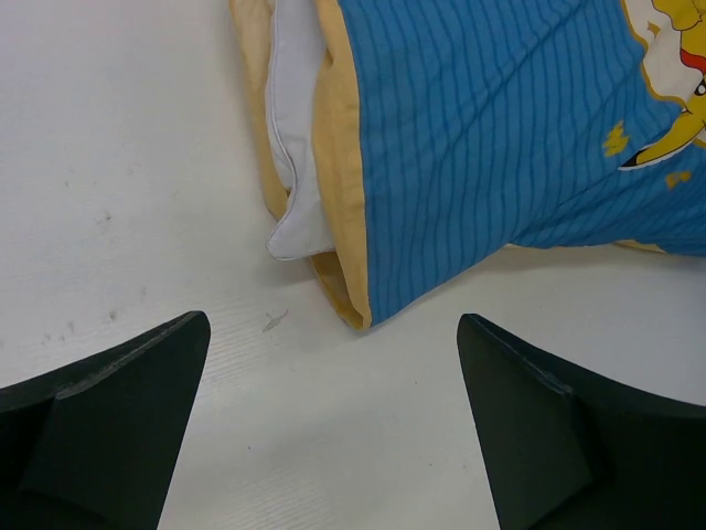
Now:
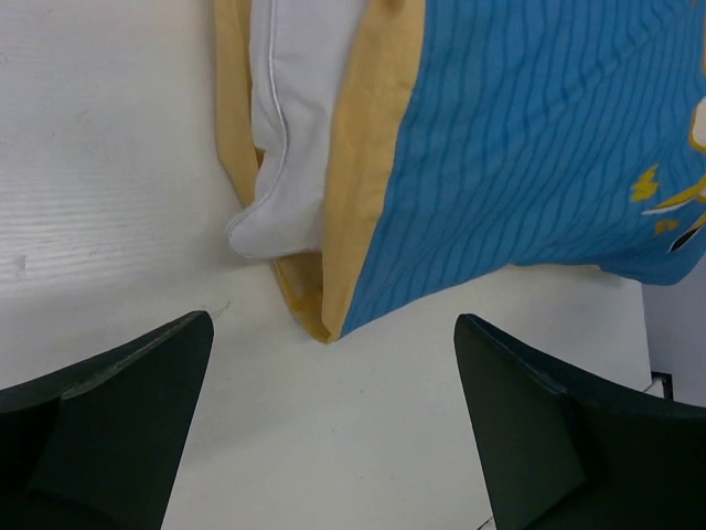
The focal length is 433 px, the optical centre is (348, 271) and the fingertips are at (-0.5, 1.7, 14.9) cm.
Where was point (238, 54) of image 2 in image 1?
[264, 131]
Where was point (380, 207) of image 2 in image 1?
[361, 196]
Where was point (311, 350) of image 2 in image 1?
[364, 346]
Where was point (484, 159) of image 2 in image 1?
[433, 144]
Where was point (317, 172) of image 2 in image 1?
[311, 181]
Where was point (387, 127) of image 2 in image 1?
[347, 137]
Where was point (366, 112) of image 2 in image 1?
[330, 130]
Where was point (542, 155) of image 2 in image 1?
[489, 133]
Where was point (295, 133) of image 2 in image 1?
[295, 161]
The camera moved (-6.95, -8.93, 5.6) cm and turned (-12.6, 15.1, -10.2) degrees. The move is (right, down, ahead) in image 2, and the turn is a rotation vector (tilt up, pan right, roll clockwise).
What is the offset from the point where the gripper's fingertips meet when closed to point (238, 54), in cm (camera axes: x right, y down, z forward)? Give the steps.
Same point in image 1: (264, 131)
Lens distortion: small
Without the rotation = (264, 131) rotated by (12.6, -15.1, 10.2) degrees = (161, -31)
Parallax in y = -31 - 54 = -85 px
Pixels from centre = -31 - 271 = -302 px
Depth = (focal length * move down - pixels from centre * move ahead) / parallax = (433 * (-8.93) - (-302) * 5.6) / (-85) = (-3866.69 - (-1691.2)) / (-85) = -2175.49 / (-85) = 25.6 cm
Right of the camera: about -6.6 cm
Down from the camera: about -13.0 cm
Offset = (right, down, depth) - fingertips = (-6.6, -13.0, 25.6) - (-0.5, 1.7, 14.9) = (-6.1, -14.7, 10.7) cm
Between the fingers? no
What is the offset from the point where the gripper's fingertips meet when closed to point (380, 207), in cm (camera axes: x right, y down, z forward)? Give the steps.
Same point in image 1: (361, 196)
Lens distortion: small
Without the rotation = (361, 196) rotated by (12.6, -15.1, 10.2) degrees = (266, 82)
Parallax in y = 82 - 207 = -125 px
Pixels from centre = 82 - 271 = -189 px
Depth = (focal length * move down - pixels from centre * move ahead) / parallax = (433 * (-8.93) - (-189) * 5.6) / (-125) = (-3866.69 - (-1058.4)) / (-125) = -2808.29 / (-125) = 22.5 cm
Right of the camera = (x - centre x) * depth / focal length = (380 - 348) * 22.5 / 433 = 1.7 cm
Down from the camera = (y - centre y) * depth / focal length = (207 - 271) * 22.5 / 433 = -3.3 cm
Offset = (right, down, depth) - fingertips = (1.7, -3.3, 22.5) - (-0.5, 1.7, 14.9) = (2.2, -5.0, 7.6) cm
Between the fingers? no
